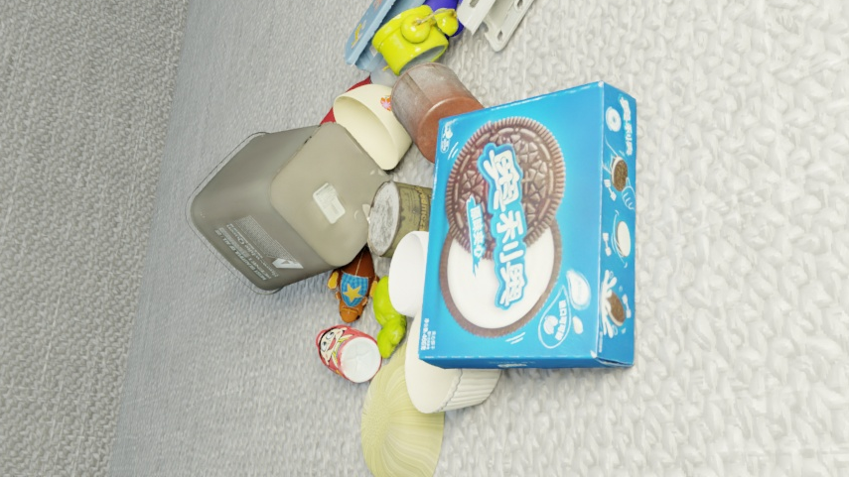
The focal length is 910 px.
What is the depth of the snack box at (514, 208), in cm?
81.1
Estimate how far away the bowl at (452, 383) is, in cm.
91.9
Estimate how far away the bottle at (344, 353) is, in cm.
119.0
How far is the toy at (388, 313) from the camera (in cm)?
111.5
